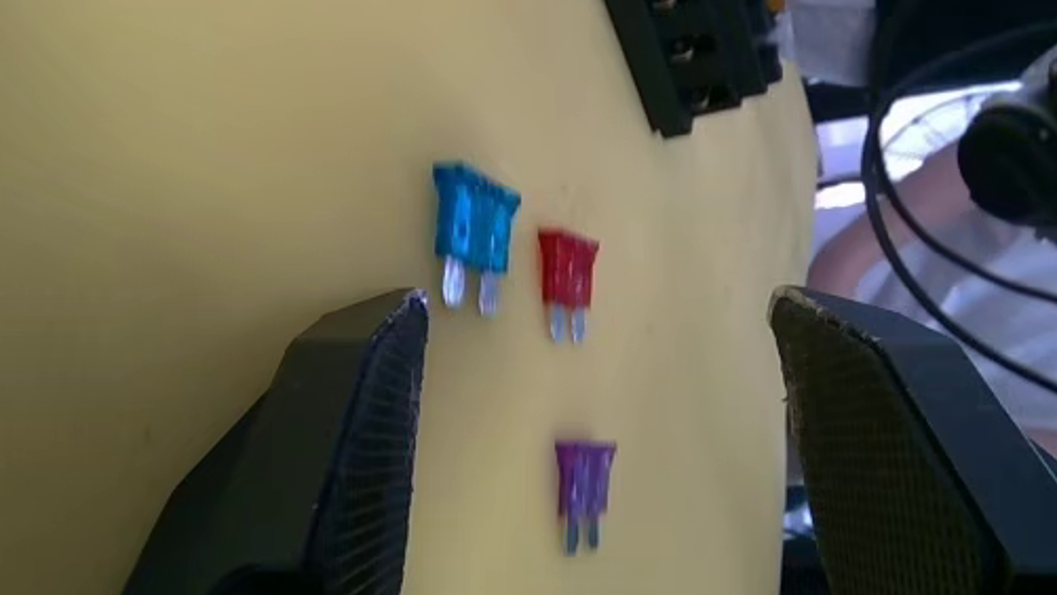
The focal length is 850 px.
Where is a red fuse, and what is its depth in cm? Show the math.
Pixel: (566, 254)
Edges: (557, 340), (569, 233)
Apparent size = √((569 - 557)² + (340 - 233)²) = 108 px
True size ≈ 2.0 cm
Distance = focal length × true size / apparent size = 850 × 2.0 / 108 = 15.7 cm
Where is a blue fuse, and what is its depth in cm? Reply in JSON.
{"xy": [475, 209], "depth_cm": 12.6}
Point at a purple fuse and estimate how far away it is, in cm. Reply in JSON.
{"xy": [585, 458], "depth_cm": 15.2}
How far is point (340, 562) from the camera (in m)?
0.062
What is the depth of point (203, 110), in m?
0.084
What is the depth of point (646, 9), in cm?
21.1
